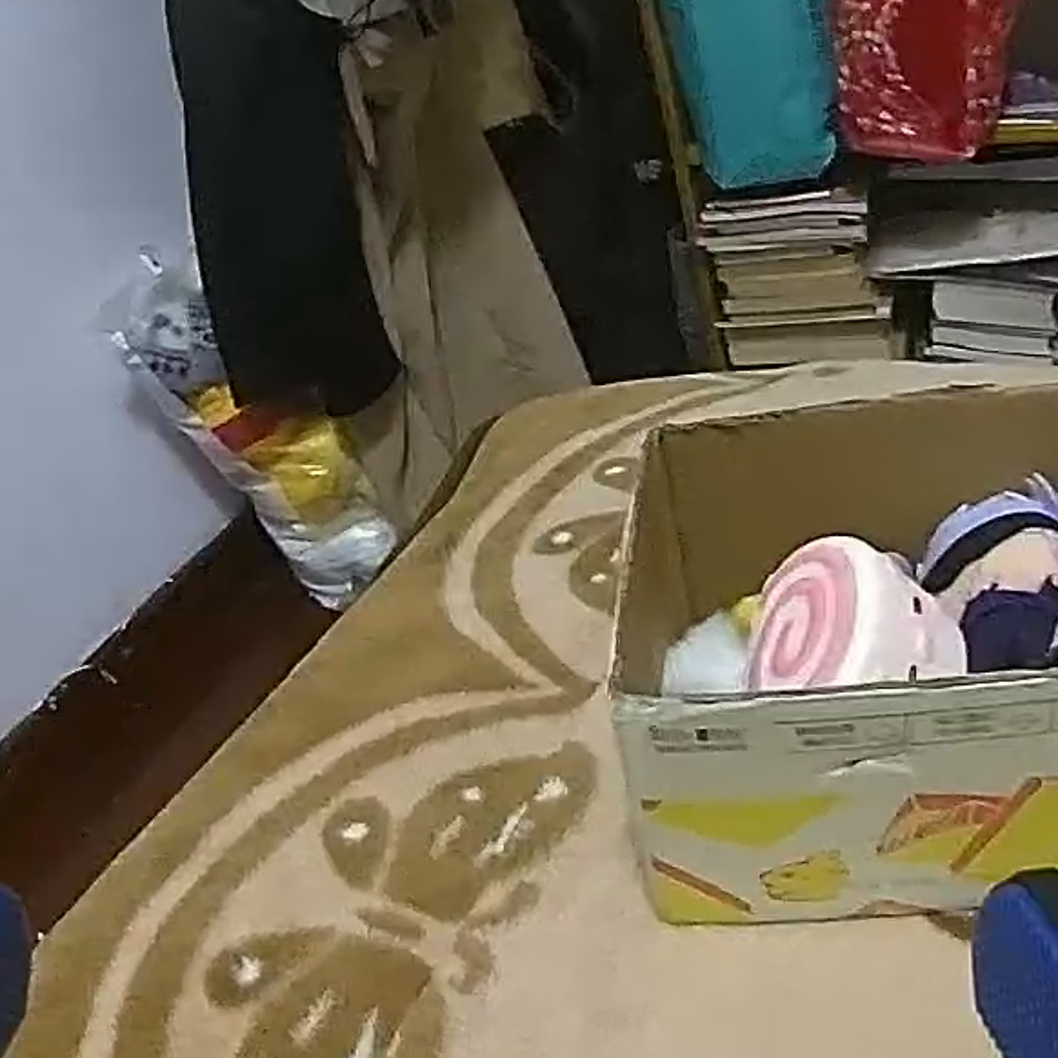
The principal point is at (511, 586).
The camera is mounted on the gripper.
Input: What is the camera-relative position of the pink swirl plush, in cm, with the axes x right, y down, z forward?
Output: (9.8, 1.9, 31.0)
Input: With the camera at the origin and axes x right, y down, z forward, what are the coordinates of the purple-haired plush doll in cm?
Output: (16.8, 0.6, 34.7)
